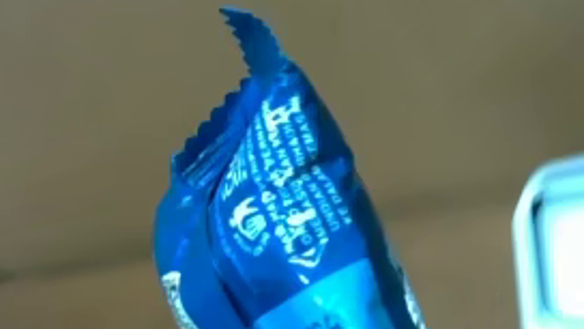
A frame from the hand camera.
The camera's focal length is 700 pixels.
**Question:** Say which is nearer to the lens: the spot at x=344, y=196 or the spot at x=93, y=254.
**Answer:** The spot at x=344, y=196

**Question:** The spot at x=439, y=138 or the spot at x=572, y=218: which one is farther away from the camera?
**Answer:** The spot at x=439, y=138

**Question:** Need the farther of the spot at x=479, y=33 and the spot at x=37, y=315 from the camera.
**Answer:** The spot at x=37, y=315

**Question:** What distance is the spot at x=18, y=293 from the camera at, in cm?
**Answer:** ~82.3 cm

